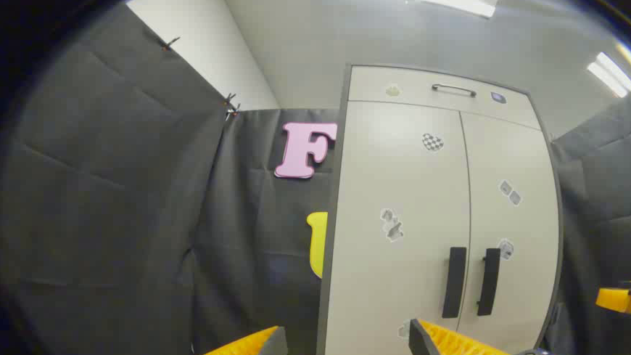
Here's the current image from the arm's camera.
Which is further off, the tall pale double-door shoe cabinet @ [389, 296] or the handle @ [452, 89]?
the handle
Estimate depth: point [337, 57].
~204.1 cm
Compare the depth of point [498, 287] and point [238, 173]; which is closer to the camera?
point [498, 287]
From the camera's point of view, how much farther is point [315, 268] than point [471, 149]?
~42.1 cm
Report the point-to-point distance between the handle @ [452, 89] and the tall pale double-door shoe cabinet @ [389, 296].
~56.5 cm
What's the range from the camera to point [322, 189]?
~95.0 cm
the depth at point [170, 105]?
~79.7 cm
